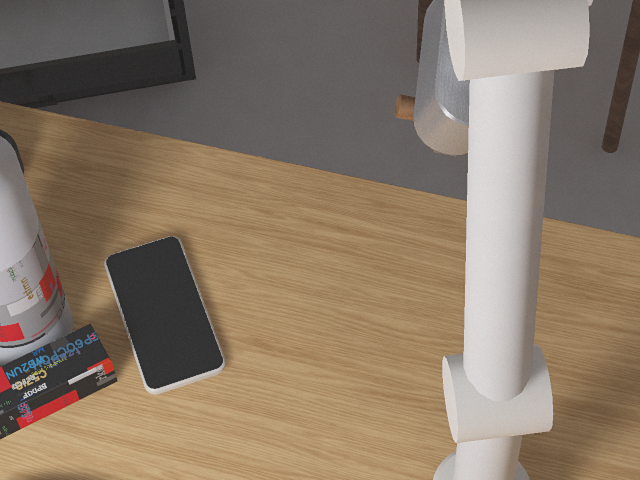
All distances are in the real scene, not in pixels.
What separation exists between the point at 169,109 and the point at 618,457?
151.4 centimetres

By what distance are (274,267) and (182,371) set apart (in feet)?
0.448

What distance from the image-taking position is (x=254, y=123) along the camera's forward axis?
250.7 cm

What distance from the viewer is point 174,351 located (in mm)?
1235

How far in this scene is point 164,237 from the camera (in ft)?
4.283

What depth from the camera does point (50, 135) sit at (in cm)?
138.7

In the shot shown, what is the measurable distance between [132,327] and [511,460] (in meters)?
0.384

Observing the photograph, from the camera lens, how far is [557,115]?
2.494 m

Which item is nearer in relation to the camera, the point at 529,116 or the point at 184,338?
the point at 529,116

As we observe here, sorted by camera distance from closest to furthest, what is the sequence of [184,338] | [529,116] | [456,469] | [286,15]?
[529,116] → [456,469] → [184,338] → [286,15]

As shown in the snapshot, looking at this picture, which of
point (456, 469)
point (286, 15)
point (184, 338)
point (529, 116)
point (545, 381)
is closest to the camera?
point (529, 116)

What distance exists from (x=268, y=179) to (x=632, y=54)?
1.066m

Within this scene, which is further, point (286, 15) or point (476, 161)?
point (286, 15)

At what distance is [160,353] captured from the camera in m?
1.234

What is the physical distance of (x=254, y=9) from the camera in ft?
8.736

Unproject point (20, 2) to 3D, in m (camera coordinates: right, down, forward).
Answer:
(-0.493, -0.391, 2.312)

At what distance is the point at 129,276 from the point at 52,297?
105mm

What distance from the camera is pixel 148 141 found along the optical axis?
4.523ft

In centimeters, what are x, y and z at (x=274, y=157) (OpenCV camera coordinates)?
(-8.0, -14.5, 246.2)

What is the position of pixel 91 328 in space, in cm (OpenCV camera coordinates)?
(-19.8, 7.7, 121.6)

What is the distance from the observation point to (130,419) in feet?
3.963

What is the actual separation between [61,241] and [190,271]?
131mm
